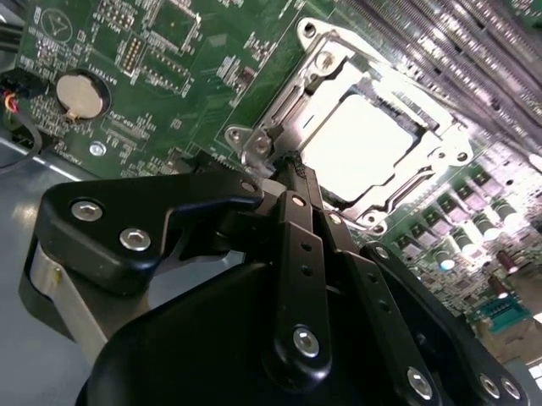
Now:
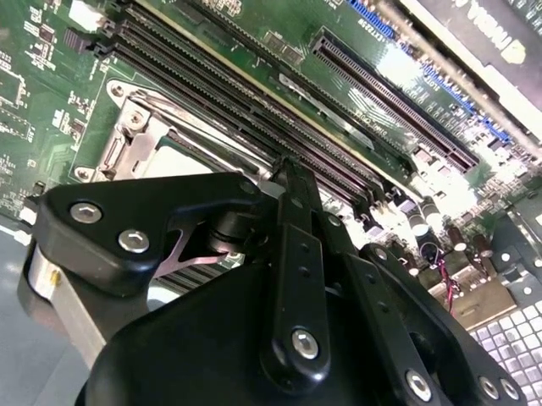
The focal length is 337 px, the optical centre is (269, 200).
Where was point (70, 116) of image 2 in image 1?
[241, 63]
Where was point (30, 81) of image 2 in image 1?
[208, 21]
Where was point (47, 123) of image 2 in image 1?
[210, 72]
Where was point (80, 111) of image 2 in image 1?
[255, 57]
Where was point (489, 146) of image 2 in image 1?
out of view
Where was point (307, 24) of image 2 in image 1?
out of view
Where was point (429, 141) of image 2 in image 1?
out of view
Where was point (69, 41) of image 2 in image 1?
out of view
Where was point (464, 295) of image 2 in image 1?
out of view
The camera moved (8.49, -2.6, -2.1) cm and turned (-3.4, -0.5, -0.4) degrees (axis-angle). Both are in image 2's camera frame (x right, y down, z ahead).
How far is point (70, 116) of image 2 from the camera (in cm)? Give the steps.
In image 1: (241, 63)
Lens distortion: small
Without the rotation = (241, 63) rotated by (3.4, 0.5, 0.4) degrees = (244, 39)
Parallax in x = 244 − 70 = 174 px
Pixels from centre = 244 − 269 = -25 px
Depth = (focal length × move right − pixels from centre × move ahead) / parallax = (337 × 8.49 − (-25) × (-2.1)) / 174 = (2861.13 − 52.5) / 174 = 2808.63 / 174 = 16.1 cm
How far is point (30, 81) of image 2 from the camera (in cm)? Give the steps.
In image 1: (208, 21)
Lens distortion: small
Without the rotation = (208, 21) rotated by (3.4, 0.5, 0.4) degrees = (210, -6)
Parallax in x = 210 − 30 = 180 px
Pixels from centre = 210 − 269 = -59 px
Depth = (focal length × move right − pixels from centre × move ahead) / parallax = (337 × 8.49 − (-59) × (-2.1)) / 180 = (2861.13 − 123.9) / 180 = 2737.23 / 180 = 15.2 cm
